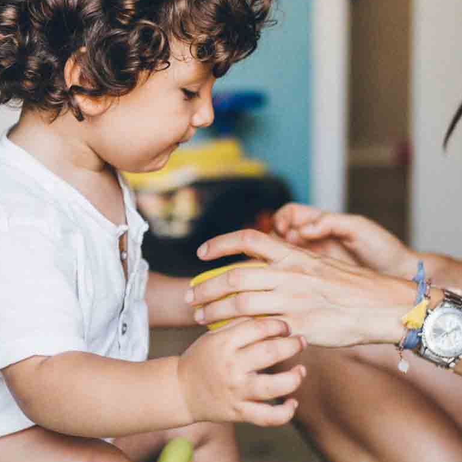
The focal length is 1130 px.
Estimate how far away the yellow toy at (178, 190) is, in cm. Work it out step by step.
Edges: (149, 223), (263, 163)
True span ≈ 31.0 cm
Span in the image = √((263 − 149)² + (223 − 163)²) = 129 px
Distance = focal length × true span / span in the image = 1130 × 31.0 / 129 = 271.6 cm
